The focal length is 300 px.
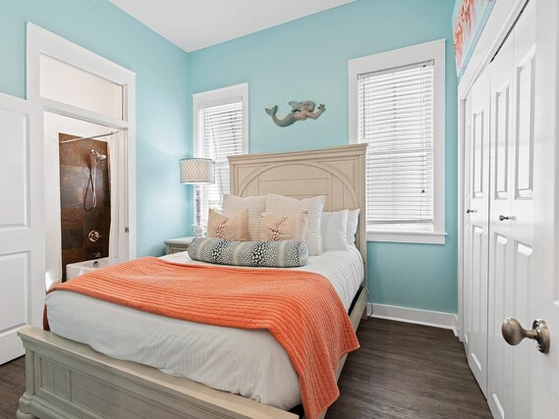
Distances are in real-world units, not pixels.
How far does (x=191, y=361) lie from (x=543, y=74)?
133 centimetres

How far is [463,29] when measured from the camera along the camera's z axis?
2.06 meters

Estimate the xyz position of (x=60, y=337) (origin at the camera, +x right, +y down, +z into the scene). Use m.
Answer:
(-1.13, 0.66, 1.52)

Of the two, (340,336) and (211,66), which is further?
(211,66)

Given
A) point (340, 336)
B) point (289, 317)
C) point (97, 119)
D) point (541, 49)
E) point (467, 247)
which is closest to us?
point (541, 49)

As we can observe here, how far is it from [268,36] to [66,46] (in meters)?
2.03

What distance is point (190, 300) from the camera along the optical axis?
1.29 meters

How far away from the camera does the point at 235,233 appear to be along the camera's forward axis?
2395 millimetres

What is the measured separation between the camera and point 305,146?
3.26 m

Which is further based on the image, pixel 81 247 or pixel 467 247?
pixel 81 247

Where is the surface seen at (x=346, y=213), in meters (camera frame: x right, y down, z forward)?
(0.60, 0.04, 2.71)

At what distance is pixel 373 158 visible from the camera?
2987 mm

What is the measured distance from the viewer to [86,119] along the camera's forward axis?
9.16ft

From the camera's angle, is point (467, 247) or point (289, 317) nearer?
point (289, 317)

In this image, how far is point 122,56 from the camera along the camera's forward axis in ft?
10.3

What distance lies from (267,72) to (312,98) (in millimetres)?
678

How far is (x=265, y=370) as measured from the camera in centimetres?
101

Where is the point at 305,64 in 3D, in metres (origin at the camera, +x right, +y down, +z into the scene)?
(0.28, -1.59, 3.25)

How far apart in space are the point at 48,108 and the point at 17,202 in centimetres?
84

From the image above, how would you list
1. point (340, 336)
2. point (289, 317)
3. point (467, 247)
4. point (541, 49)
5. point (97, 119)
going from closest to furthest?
point (541, 49), point (289, 317), point (340, 336), point (467, 247), point (97, 119)

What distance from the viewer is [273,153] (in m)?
3.26

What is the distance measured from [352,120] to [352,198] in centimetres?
81

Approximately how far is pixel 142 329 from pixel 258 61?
10.5 feet
